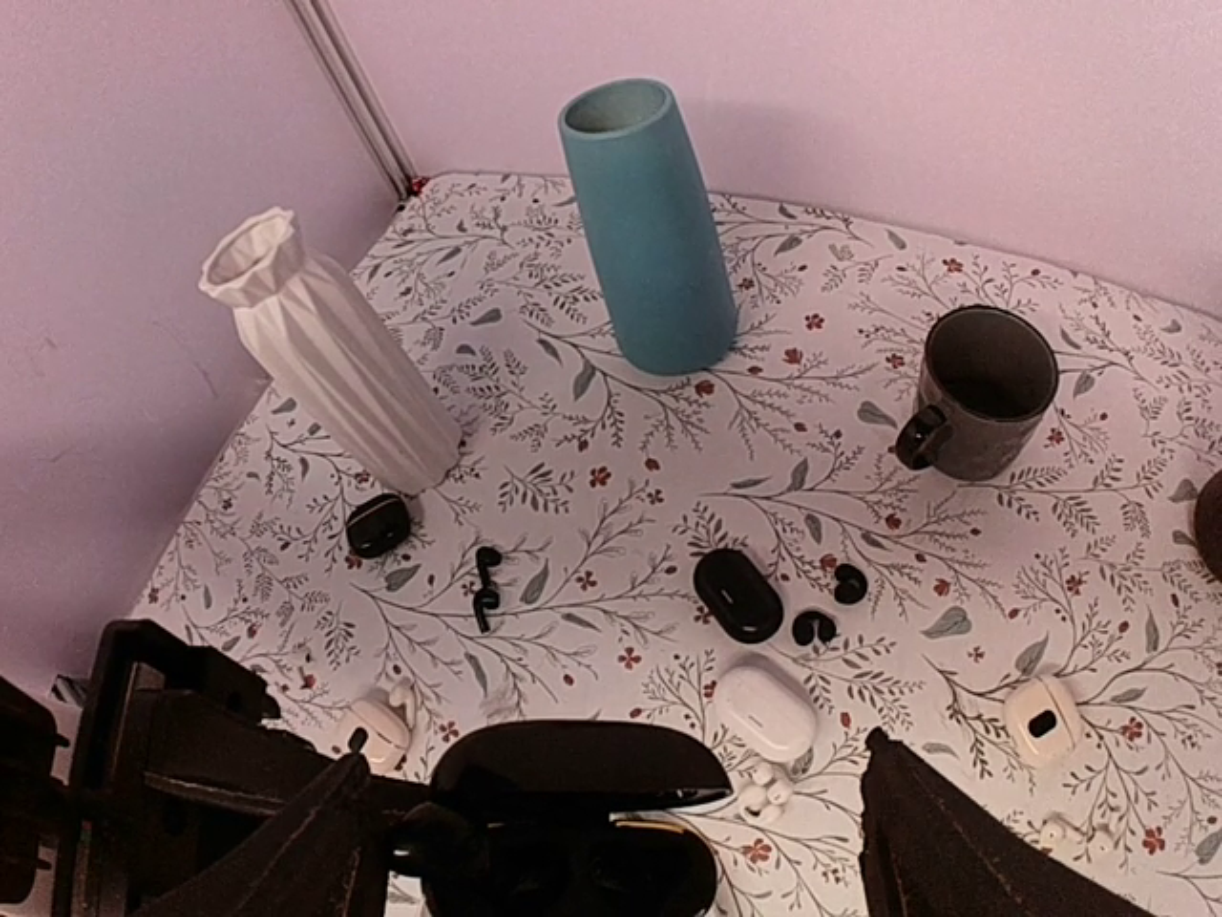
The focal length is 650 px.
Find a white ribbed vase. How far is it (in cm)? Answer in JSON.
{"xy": [329, 352], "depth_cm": 36.6}
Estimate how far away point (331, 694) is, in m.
0.432
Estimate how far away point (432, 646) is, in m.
0.435
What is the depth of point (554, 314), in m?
0.569
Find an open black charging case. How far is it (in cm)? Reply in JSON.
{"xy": [575, 782], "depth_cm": 9.7}
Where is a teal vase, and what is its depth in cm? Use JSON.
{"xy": [650, 232], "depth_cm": 38.7}
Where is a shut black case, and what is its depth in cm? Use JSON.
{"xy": [737, 595], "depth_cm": 38.5}
